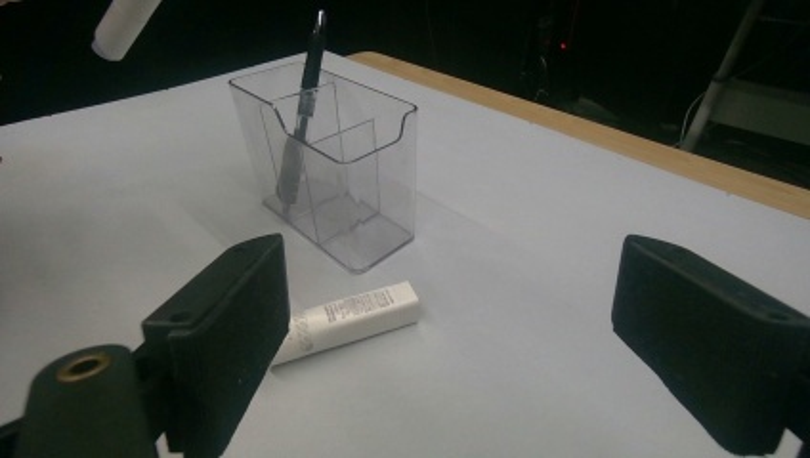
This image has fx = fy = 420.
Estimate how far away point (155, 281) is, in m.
0.274
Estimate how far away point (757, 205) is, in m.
0.342
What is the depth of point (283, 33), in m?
1.036
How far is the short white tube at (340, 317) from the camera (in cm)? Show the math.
True size: about 2.4 cm
Opposite edges: (335, 300), (348, 342)
Size in the image = sqrt((348 - 335)^2 + (342 - 300)^2) = 44 px
Depth = focal length * true size / size in the image = 420 * 2.4 / 44 = 22.9 cm
